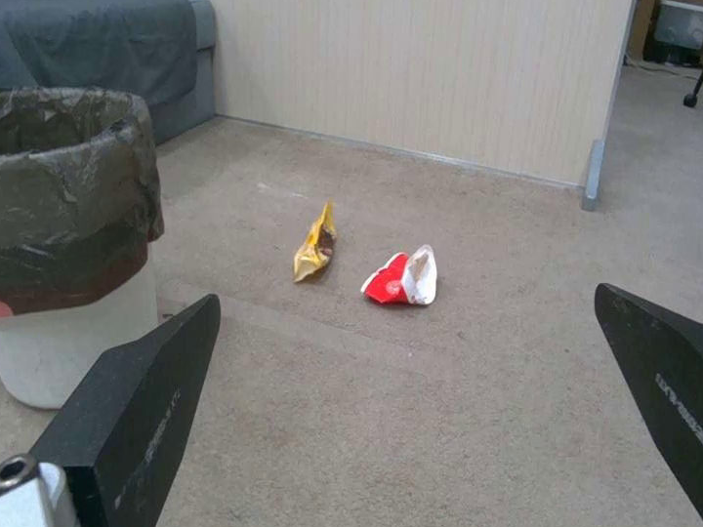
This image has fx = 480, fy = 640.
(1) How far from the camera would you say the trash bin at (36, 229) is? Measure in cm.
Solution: 52.0 centimetres
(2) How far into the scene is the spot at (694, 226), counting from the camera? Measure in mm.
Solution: 1221 millimetres
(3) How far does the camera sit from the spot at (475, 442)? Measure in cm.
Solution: 61.2 centimetres
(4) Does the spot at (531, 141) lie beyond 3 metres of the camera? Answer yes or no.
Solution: no
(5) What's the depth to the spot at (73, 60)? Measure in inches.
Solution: 42.9 inches
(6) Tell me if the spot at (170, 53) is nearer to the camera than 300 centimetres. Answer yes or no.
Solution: yes
